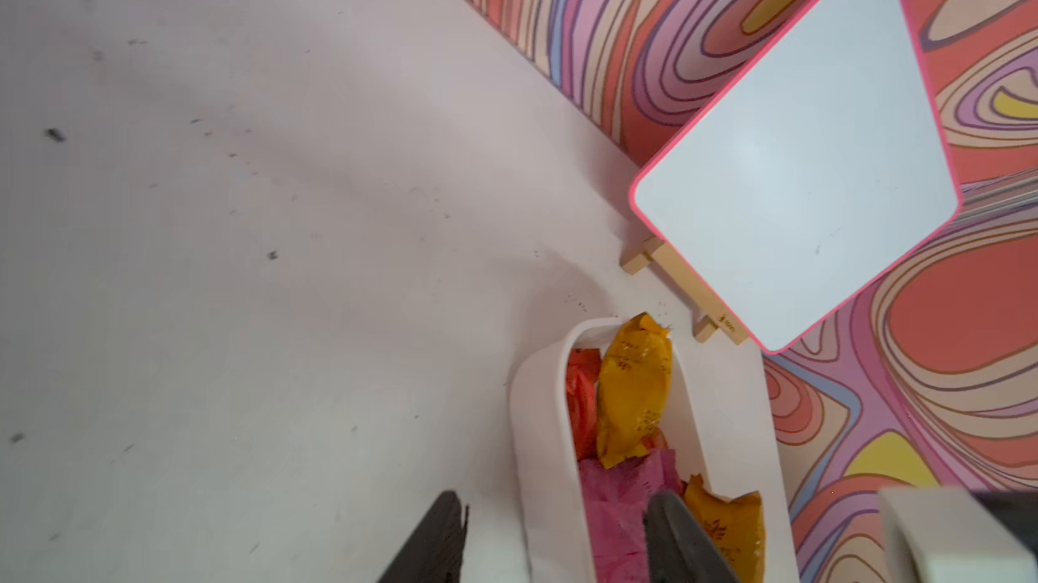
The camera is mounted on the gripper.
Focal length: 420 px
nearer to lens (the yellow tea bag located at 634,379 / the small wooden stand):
The yellow tea bag.
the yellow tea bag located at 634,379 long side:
10.1 cm.
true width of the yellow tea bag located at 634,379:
5.1 cm.
